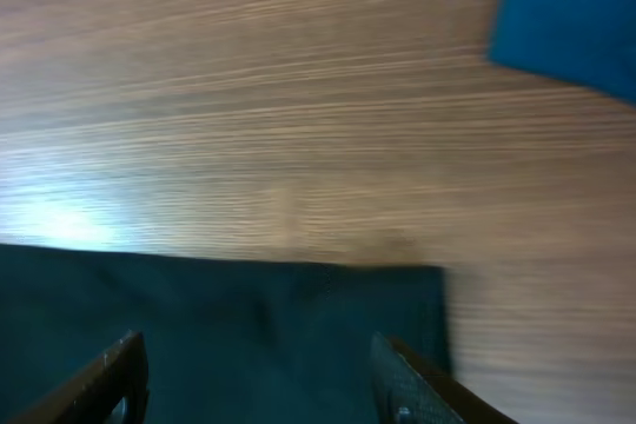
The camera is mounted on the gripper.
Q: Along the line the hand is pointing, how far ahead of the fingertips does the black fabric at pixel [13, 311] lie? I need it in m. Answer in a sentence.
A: The fingertips would come level with the black fabric at pixel [13, 311] after a forward move of 0.120 m.
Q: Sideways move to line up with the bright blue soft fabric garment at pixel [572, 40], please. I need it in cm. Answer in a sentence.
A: Measured left/right from the fingertips, the bright blue soft fabric garment at pixel [572, 40] sits 15.4 cm to the right.
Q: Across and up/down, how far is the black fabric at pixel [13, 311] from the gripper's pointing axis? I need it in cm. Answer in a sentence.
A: The gripper should go 16.3 cm to the left and 8.8 cm down.
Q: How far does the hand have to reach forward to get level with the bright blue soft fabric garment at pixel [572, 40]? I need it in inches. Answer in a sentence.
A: The fingertips would come level with the bright blue soft fabric garment at pixel [572, 40] after a forward move of 5.5 in.
